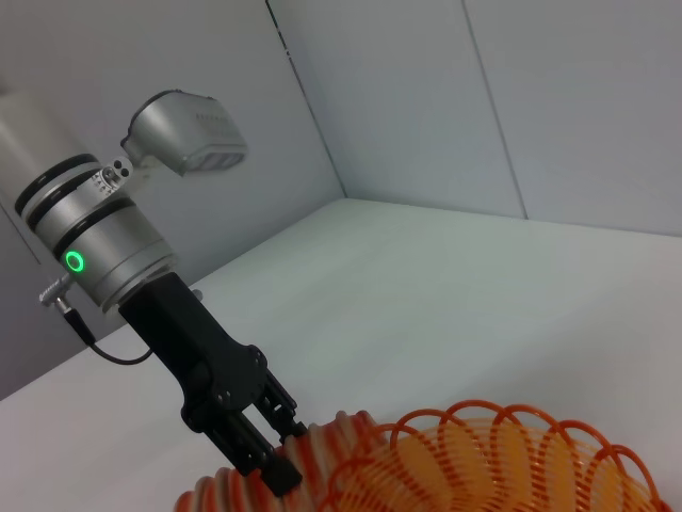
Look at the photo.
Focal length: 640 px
Estimate the real-world distance between the grey wall near <426, 96> and the spot at <380, 276>.

21.3 cm

how far is the spot at <74, 441> from the spot at <368, 332> in real life

32.8 cm

Distance from camera to the spot at <607, 130>: does it exceed 30 cm? (yes/no)

yes

In this image, is the grey wall near <426, 96> over 30 cm away from the camera? (yes/no)

yes

